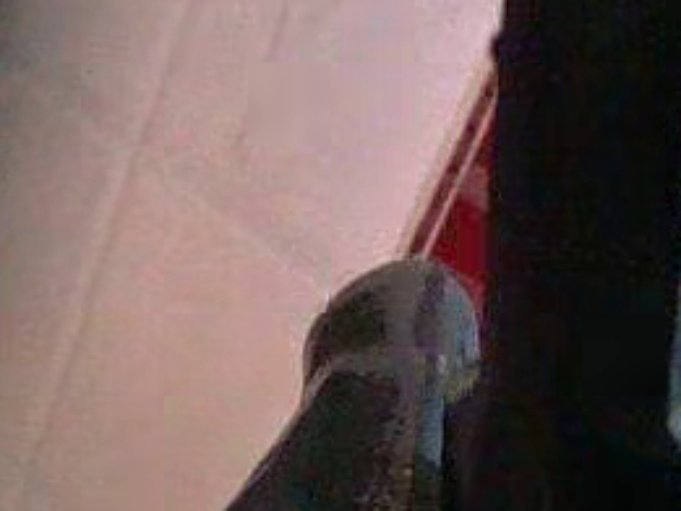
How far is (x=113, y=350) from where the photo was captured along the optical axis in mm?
680

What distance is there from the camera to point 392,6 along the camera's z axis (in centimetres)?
52.3

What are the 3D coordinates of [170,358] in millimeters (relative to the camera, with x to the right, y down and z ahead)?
(-98, 61, 651)

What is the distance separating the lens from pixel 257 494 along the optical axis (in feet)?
0.228

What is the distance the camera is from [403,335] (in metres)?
0.082

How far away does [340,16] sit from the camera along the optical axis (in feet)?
1.787

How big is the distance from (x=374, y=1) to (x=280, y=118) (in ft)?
0.284

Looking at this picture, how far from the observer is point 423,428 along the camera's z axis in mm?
68

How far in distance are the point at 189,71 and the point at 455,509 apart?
57.2cm

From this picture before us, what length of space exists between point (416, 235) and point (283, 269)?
0.301ft

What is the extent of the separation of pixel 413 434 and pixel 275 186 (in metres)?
0.521

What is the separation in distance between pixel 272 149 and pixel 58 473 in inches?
11.23

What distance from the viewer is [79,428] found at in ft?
2.325

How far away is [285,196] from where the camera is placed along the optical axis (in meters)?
0.583

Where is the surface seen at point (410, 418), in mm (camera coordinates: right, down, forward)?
(5, 11, 70)

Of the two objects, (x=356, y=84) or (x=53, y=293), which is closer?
(x=356, y=84)

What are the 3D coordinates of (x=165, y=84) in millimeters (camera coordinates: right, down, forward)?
(-97, -97, 626)

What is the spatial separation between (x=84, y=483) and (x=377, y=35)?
0.362 meters

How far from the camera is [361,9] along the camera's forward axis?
53.6 centimetres
